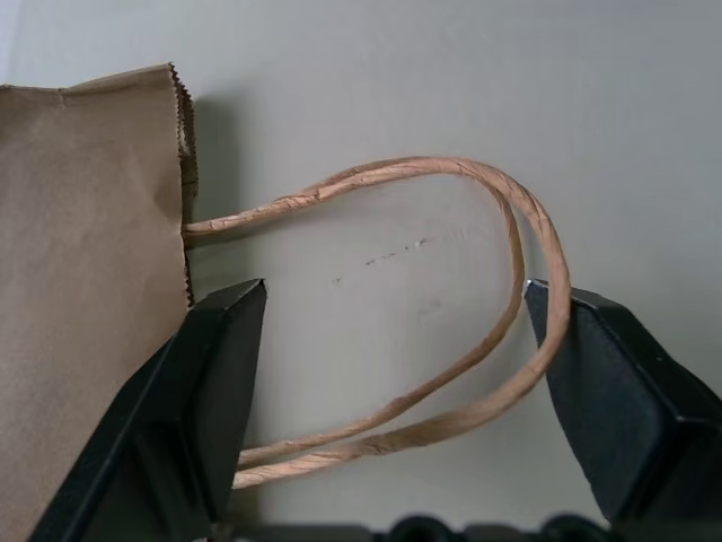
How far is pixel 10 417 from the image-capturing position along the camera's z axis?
113 mm

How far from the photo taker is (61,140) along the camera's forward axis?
0.14m

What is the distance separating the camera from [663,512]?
0.215ft

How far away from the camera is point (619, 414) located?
70 millimetres

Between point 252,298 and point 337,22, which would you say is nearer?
point 252,298

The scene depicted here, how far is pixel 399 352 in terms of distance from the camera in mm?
119

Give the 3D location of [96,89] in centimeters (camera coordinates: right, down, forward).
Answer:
(-8.3, -5.7, 13.7)

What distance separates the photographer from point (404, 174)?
0.420 ft

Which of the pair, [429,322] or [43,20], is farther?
[43,20]

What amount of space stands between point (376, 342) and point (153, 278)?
65 mm

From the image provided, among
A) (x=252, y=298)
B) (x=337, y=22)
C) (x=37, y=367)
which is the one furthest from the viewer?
(x=337, y=22)

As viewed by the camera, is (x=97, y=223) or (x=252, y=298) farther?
(x=97, y=223)

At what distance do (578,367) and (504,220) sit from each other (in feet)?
0.18

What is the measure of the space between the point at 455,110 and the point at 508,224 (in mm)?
38

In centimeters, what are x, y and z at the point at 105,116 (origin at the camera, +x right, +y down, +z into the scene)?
(-8.0, -4.8, 13.7)

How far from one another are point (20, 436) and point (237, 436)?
75mm

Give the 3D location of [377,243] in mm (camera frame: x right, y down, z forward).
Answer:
(5, -8, 130)

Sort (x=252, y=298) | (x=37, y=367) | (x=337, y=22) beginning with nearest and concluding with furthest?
(x=252, y=298) < (x=37, y=367) < (x=337, y=22)

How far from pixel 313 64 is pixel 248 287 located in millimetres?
89

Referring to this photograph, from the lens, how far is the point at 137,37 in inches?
6.56

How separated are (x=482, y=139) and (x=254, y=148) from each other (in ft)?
0.23

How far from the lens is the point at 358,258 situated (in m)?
0.13

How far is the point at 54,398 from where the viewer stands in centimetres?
11.5
